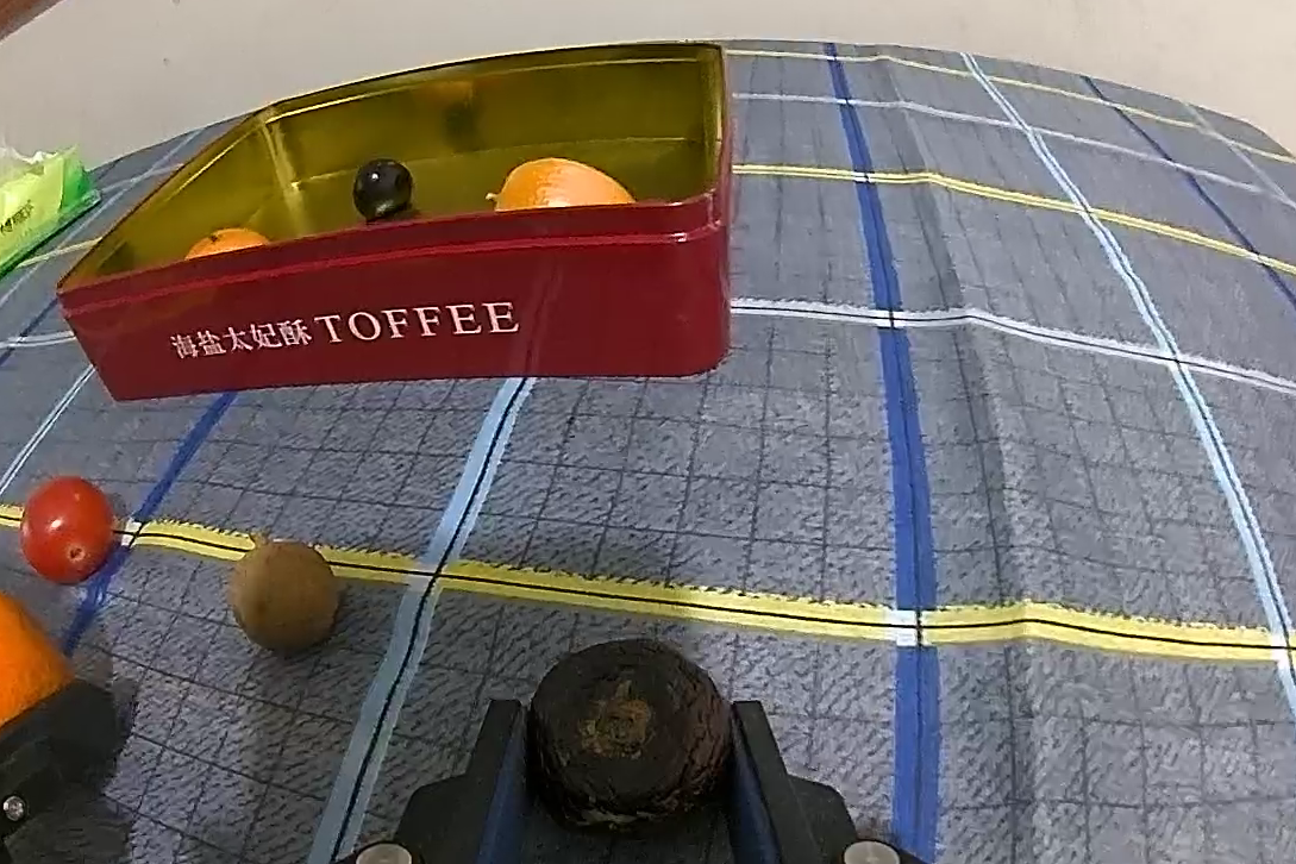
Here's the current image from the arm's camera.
Looking through the camera, which side of the dark brown round fruit located at column 286, row 590 does the dark wrinkled round fruit located at column 630, row 730 sit on, right or left?
right

If you set aside whichever of the dark wrinkled round fruit located at column 630, row 730 and the tomato located at column 68, row 515 is farther from the camera, is the dark wrinkled round fruit located at column 630, row 730 what remains?
yes

If the robot must leave behind whichever item appears nearer the bottom of the photo, which of the orange fruit located at column 544, row 182 or the dark wrinkled round fruit located at column 630, row 730 does it take?
the orange fruit

If the image is given a quarter turn clockwise, would the dark wrinkled round fruit located at column 630, row 730 end up below or above the tomato located at column 68, row 515?
below

Is it accurate to tell a viewer of this photo that the orange fruit located at column 544, row 182 sits on the left side of the dark brown round fruit located at column 286, row 590?
no

